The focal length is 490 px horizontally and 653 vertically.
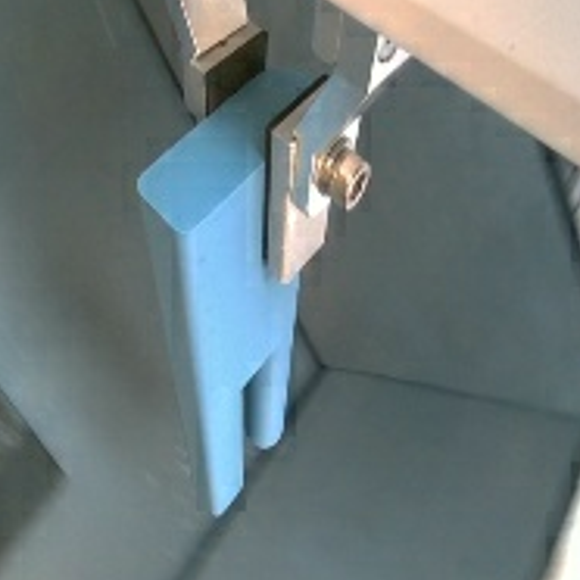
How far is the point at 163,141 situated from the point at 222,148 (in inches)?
10.19

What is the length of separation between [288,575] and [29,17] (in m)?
0.35

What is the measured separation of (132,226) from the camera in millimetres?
355

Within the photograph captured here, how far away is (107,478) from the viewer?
13.24 inches

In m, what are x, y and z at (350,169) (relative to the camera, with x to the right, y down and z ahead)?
(0.014, -0.022, 0.121)

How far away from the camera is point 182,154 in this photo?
132 millimetres

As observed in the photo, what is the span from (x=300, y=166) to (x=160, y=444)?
11.00 inches

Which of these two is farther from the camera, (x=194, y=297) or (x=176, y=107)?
(x=176, y=107)

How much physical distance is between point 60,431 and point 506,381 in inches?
14.26

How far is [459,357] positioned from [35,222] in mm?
347

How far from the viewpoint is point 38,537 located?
0.31 m

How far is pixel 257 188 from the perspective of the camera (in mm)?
134

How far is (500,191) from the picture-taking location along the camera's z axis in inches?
15.08

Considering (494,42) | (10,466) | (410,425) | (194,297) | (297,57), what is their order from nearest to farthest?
(494,42), (194,297), (10,466), (297,57), (410,425)

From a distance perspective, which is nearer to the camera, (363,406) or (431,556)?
(431,556)

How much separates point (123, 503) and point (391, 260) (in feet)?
0.83

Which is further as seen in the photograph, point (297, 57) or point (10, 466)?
point (297, 57)

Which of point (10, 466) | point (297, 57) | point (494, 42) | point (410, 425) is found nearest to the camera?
point (494, 42)

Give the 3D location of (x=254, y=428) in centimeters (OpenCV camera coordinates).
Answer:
(-1.7, 5.0, 23.0)

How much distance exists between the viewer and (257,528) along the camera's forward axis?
0.38 meters

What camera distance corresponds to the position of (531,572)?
384mm

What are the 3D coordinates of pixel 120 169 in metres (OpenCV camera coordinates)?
(-0.126, -0.067, 0.352)

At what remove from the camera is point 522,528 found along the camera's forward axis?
39.7cm
